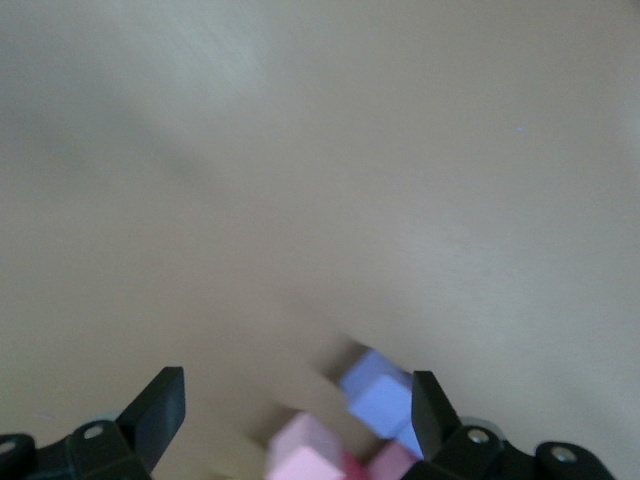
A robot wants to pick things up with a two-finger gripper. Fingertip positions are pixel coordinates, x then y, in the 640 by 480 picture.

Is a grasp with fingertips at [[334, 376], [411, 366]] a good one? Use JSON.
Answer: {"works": false, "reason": "slips"}

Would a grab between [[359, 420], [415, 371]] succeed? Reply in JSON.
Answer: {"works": true}

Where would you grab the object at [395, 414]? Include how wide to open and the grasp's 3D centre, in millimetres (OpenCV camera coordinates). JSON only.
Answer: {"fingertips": [[355, 418], [408, 366]], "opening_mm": 88, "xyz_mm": [68, 172, 449]}

